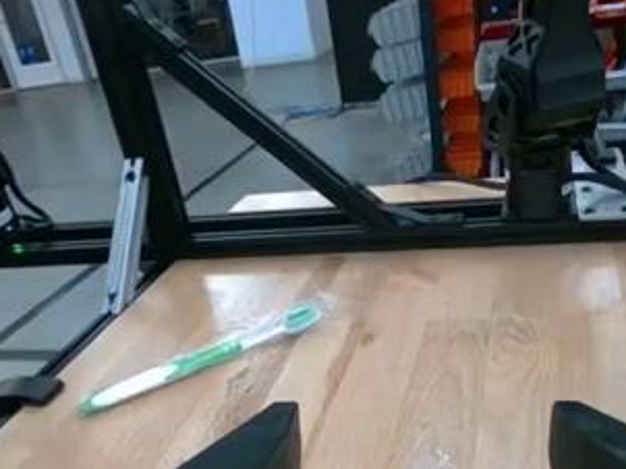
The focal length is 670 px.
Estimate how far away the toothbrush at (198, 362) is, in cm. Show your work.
Real size ≈ 19.1 cm
Opposite edges: (82, 412), (322, 309)
Apparent size = √((322 - 82)² + (412 - 309)²) = 261 px
Distance = focal length · real size / apparent size = 670 · 19.1 / 261 = 49.0 cm
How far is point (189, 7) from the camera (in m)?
4.835
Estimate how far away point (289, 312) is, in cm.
53.8
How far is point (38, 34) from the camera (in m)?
4.775
